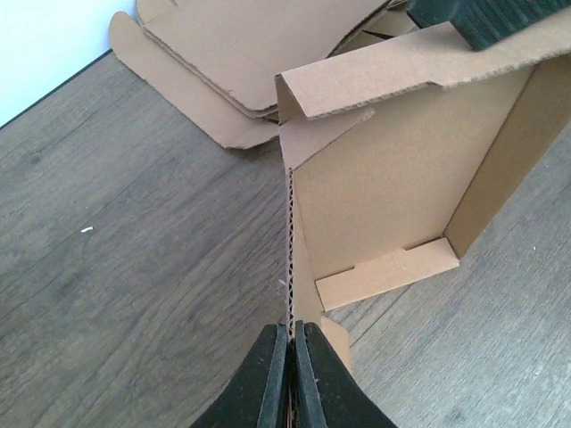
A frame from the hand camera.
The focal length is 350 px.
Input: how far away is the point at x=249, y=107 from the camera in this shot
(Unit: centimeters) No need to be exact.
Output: 41 centimetres
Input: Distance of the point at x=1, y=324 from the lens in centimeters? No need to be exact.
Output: 36 centimetres
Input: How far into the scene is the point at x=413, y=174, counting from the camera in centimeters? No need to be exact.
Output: 21 centimetres
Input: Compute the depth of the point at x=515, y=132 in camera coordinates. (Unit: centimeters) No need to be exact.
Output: 18 centimetres
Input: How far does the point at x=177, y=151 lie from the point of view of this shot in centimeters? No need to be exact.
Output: 42 centimetres
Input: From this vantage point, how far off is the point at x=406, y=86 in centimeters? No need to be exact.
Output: 11 centimetres
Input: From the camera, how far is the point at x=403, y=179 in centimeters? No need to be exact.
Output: 21 centimetres
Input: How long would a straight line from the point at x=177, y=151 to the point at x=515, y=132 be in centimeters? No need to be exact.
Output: 35 centimetres
